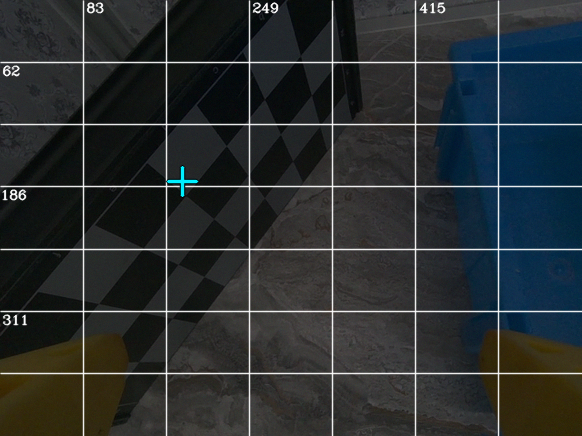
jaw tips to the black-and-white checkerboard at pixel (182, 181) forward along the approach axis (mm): 127
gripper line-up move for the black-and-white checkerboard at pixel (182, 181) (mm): 69 to the left, 1 up
